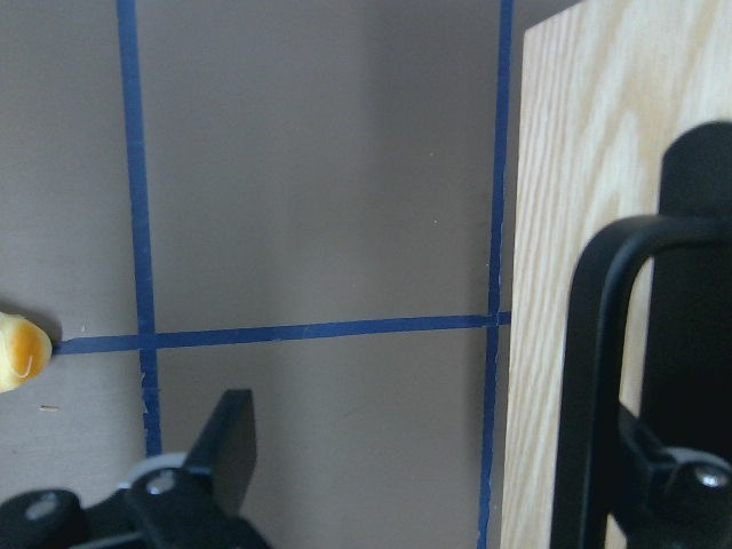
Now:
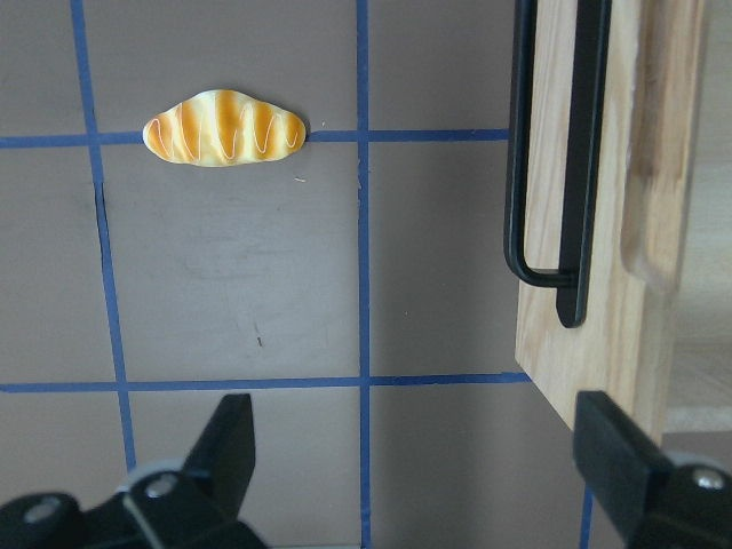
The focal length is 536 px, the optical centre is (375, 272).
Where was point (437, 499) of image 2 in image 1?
out of view
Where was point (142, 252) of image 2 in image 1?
out of view
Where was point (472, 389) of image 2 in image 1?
out of view
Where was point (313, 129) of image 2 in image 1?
[68, 337]
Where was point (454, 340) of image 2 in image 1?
out of view
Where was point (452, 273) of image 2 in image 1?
[286, 510]
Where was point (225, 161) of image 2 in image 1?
out of view
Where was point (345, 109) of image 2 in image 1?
[119, 306]
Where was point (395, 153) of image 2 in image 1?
[197, 362]
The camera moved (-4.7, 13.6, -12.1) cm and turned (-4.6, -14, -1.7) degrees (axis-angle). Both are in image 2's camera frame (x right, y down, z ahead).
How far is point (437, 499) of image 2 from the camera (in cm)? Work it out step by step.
In image 1: out of view, so can't triangulate
Depth ≈ 57.4 cm
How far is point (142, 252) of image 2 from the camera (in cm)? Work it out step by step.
In image 1: out of view, so can't triangulate
Depth ≈ 50.2 cm
